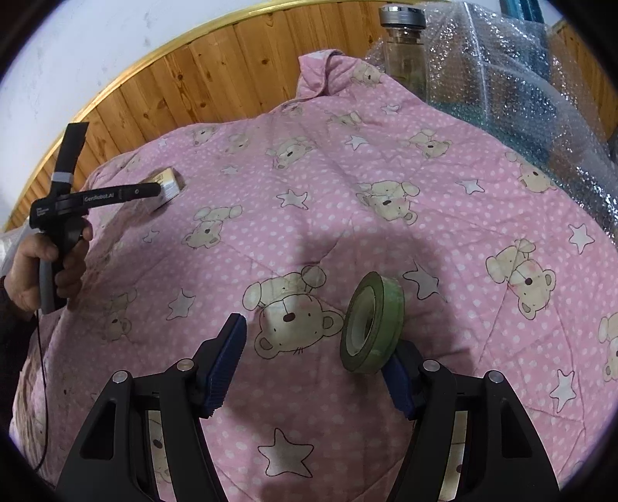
> Give a pixel on the quilt, and its distance along the optical axis in cm. Answer in JSON.
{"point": [348, 193], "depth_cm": 17.6}
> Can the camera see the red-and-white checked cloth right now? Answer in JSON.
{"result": false}
> What's the camera depth reading for the point at <305, 372> (cm)? Answer in JSON.
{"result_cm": 11.6}
> In this image, is the point at <192, 172> over 15 centimeters away from the camera? Answer in JSON.
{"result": true}
